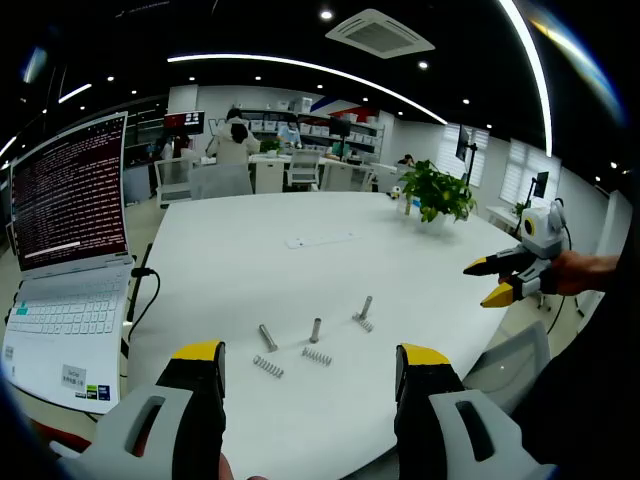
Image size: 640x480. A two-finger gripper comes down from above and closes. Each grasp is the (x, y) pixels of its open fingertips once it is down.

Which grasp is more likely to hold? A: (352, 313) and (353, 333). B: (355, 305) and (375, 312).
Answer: B

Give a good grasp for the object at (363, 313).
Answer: [[353, 309], [376, 306]]

